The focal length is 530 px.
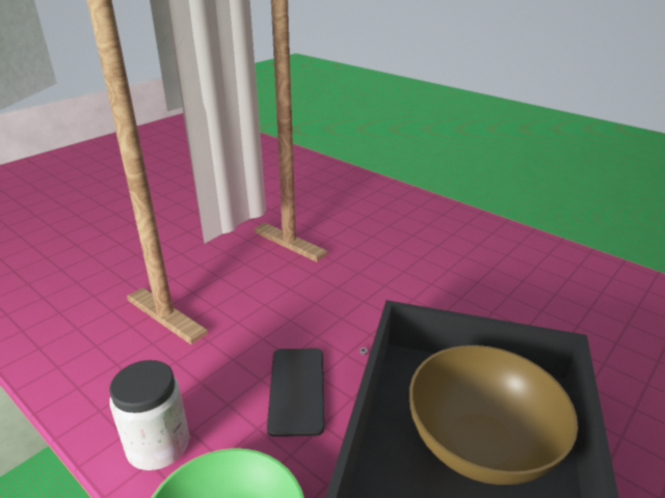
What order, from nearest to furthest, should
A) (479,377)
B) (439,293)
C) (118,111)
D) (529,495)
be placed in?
1. (529,495)
2. (118,111)
3. (479,377)
4. (439,293)

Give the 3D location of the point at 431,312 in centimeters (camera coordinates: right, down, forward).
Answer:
(13.3, 8.6, 70.5)

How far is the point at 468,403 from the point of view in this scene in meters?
0.657

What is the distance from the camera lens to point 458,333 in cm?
71.1

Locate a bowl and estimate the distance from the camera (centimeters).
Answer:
[491, 414], 64.5 centimeters

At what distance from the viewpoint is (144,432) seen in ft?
1.790

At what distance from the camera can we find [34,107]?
1.293 m

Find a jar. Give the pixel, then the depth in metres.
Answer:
[149,414], 0.538 metres

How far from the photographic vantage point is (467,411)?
64.9 centimetres

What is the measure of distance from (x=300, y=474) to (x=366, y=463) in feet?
0.244

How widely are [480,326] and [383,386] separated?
151 millimetres

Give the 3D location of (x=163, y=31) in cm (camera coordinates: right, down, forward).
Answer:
(-21.0, -27.1, 65.3)

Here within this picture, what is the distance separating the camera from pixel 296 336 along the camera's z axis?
772 mm

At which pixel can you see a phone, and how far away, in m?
(296, 393), 0.670 m

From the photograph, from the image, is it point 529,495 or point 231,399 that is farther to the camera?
point 231,399

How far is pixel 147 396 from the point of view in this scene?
1.757 feet

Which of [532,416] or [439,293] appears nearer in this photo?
[532,416]

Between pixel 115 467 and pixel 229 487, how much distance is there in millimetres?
136

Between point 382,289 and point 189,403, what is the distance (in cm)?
35.7

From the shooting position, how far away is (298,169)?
1271mm
